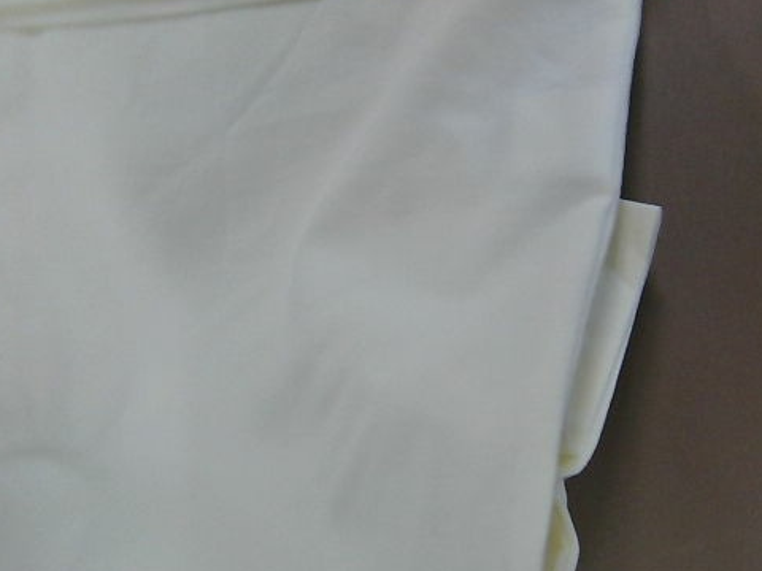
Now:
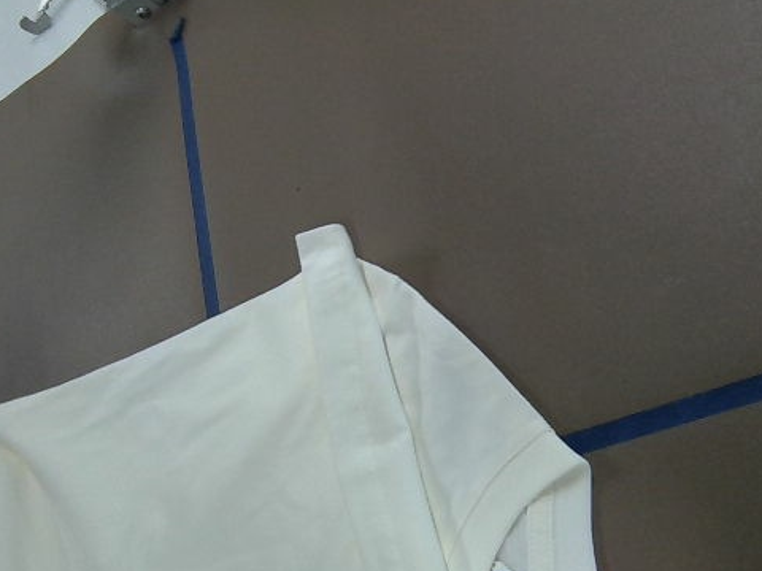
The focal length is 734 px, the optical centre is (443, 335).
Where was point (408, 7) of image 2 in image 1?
out of view
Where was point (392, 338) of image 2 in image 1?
out of view
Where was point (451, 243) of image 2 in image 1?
out of view
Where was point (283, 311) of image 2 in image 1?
out of view
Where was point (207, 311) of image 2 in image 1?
out of view
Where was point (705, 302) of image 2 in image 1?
out of view
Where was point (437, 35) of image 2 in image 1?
out of view
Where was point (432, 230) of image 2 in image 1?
out of view
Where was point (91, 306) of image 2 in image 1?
out of view
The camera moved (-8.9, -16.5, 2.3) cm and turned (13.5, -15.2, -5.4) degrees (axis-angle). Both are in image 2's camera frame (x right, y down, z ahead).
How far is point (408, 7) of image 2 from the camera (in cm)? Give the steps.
Same point in image 1: out of view, so can't triangulate
Estimated depth ≈ 41.3 cm
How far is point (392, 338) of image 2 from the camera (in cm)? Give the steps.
Same point in image 1: out of view, so can't triangulate
Estimated depth ≈ 36.9 cm
